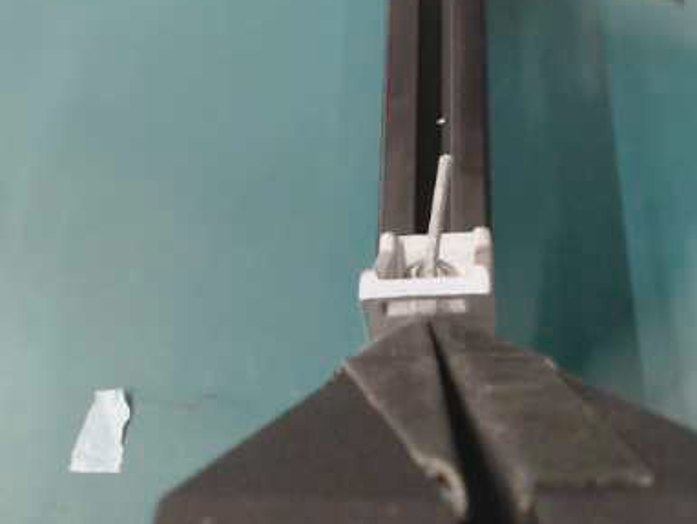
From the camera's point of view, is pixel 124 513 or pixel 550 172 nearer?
pixel 124 513

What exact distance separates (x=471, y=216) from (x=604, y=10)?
9.9cm

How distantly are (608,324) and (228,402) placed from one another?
0.08 m

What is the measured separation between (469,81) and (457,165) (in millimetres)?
21

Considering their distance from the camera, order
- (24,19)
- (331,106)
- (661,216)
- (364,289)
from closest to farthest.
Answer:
1. (364,289)
2. (661,216)
3. (331,106)
4. (24,19)

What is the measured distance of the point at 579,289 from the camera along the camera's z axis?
0.788 ft

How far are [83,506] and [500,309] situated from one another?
0.09 meters

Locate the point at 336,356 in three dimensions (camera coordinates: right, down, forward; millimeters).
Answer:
(-2, 19, 238)

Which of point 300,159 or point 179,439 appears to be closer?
point 179,439

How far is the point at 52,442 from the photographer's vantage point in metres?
0.23

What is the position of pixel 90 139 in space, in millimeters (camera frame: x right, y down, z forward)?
(-60, -28, 277)

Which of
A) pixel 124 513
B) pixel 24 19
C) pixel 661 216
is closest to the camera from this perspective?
pixel 124 513

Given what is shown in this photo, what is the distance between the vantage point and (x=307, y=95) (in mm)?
277

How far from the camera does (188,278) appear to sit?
0.25 metres

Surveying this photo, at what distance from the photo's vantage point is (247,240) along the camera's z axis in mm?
256

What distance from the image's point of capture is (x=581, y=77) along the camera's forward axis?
0.890 ft

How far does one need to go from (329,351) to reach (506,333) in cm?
3.6

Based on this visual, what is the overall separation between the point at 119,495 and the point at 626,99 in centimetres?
13.9

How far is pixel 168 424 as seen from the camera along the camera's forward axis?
0.23m

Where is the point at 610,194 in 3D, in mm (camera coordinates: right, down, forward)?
(55, -14, 252)

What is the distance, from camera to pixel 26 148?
27.8 cm

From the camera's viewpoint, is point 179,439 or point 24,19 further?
point 24,19

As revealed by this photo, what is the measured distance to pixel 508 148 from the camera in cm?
26.2
